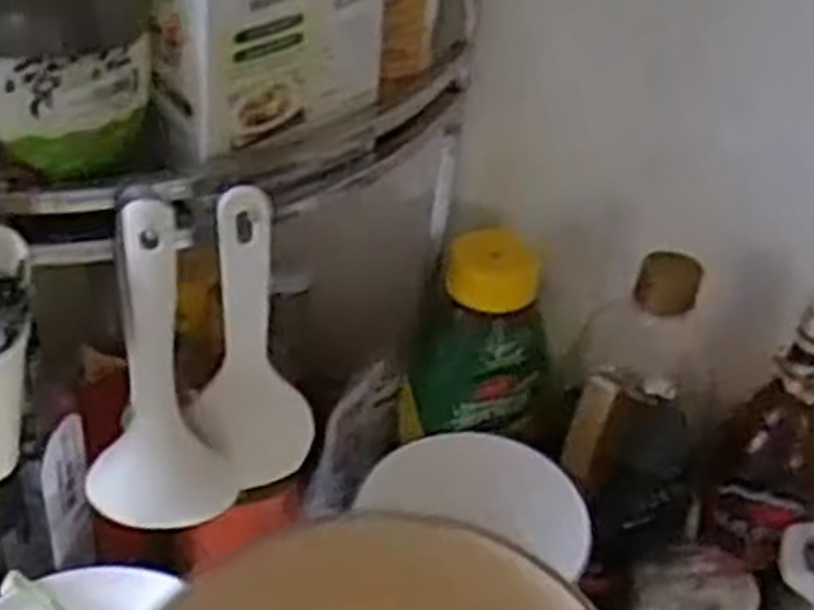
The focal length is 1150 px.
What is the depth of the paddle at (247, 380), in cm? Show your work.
Opposite edges: (224, 193), (283, 482)
Actual size ≈ 14.2 cm
Apparent size = √((283 − 224)² + (482 − 193)²) = 295 px
Distance from the camera = focal length × actual size / apparent size = 1150 × 14.2 / 295 = 55.4 cm
